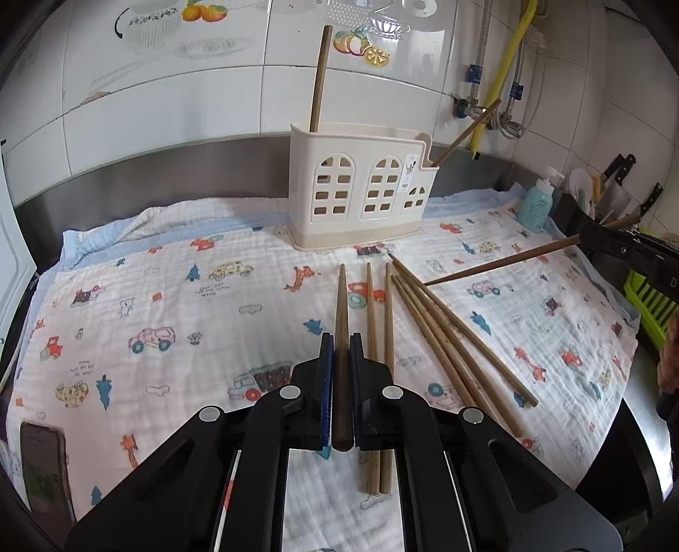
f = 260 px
| point x=433, y=66 camera range | 34.4 centimetres |
| distance to point x=466, y=208 minus distance to point x=162, y=220 | 19.9 centimetres |
| point x=544, y=392 distance from point x=162, y=220 | 50.7 centimetres |
| point x=136, y=346 vs point x=250, y=427 closest | point x=250, y=427 |
| Distance (point x=250, y=427, point x=433, y=66) | 54.5 centimetres |
| point x=136, y=147 range from camera | 25.7 centimetres |
| line length point x=136, y=147 to point x=466, y=208 | 60.8 centimetres |
